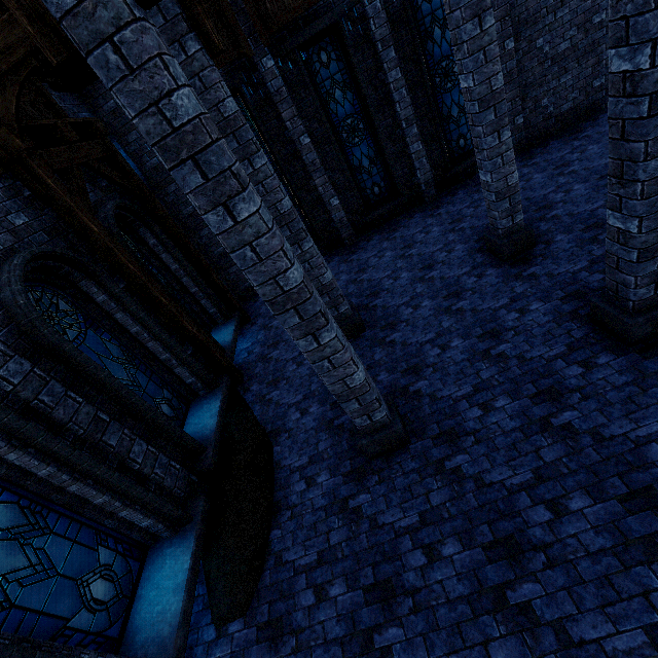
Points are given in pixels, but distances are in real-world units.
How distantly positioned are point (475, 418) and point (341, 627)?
311 centimetres

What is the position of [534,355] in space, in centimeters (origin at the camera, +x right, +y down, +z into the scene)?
(322, 41, 517)

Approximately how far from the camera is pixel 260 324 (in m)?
10.3

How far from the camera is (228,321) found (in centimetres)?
996

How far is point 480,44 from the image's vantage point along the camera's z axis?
16.4ft

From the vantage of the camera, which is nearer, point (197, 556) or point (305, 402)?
point (197, 556)

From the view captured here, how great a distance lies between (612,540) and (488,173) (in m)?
5.77

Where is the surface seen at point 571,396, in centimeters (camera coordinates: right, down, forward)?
(329, 92, 447)

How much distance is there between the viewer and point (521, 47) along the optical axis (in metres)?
9.03

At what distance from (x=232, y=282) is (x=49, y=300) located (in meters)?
6.54

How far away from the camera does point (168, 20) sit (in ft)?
14.3

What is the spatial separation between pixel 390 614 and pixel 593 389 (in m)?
3.80

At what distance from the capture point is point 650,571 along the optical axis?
3039 mm

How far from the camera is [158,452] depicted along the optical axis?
538cm

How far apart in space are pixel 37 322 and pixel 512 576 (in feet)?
21.0

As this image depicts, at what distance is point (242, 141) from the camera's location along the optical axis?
17.2 ft

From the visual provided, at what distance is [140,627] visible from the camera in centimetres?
418

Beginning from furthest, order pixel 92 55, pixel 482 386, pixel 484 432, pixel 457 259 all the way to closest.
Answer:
pixel 457 259
pixel 482 386
pixel 484 432
pixel 92 55

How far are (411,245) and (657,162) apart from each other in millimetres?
6352

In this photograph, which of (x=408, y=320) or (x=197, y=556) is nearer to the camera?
(x=197, y=556)

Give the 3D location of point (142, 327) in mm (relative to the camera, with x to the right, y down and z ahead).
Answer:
(-3638, -30, 6414)

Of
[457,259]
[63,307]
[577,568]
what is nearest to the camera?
[577,568]

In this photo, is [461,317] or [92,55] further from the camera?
[461,317]
